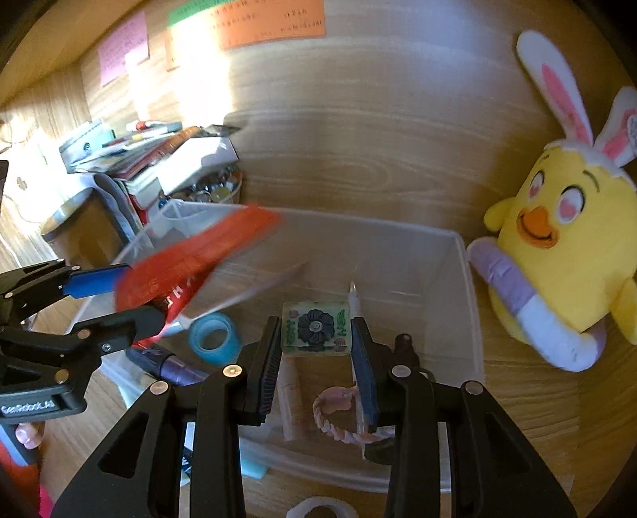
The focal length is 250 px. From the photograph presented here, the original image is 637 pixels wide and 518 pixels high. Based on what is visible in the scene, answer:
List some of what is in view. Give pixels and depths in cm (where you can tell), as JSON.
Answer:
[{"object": "yellow plush chick", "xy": [557, 247]}, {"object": "square flower-patterned tile", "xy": [317, 327], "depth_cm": 11.8}]

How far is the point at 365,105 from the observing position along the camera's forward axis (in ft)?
0.648

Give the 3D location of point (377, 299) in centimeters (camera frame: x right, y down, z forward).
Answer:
(5.6, 3.0, 21.0)

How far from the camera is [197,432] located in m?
0.048

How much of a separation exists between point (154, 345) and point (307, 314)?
0.132 metres

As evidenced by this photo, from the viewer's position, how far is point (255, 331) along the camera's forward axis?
0.645 ft

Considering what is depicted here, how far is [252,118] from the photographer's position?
237mm

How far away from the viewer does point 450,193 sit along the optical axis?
23.1 cm

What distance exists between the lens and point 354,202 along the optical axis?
279mm

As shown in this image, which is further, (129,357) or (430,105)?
(430,105)

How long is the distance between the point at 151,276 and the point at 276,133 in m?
0.204

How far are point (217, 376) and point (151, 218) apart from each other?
26.7 centimetres

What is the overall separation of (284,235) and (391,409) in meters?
0.158

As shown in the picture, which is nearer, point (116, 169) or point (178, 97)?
point (116, 169)

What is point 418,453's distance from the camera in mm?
43

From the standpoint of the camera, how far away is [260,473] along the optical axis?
111mm

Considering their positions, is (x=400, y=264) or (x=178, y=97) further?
(x=178, y=97)

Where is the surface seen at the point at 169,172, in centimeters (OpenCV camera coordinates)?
(-16.1, -10.3, 22.7)
